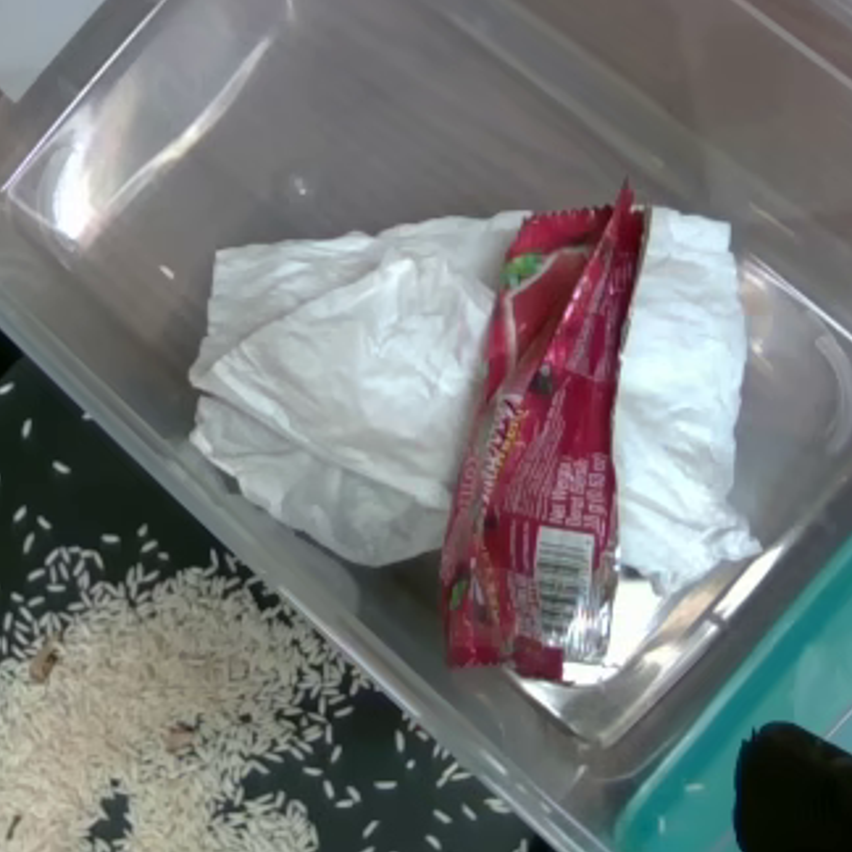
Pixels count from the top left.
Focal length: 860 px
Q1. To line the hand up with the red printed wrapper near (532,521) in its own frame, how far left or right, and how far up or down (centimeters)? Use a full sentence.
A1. Move the gripper 5.6 cm to the right and 5.0 cm down.

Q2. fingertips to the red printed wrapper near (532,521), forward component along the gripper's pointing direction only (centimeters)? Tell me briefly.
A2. About 13.7 cm, forward only.

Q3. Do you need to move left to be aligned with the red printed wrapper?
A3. nope

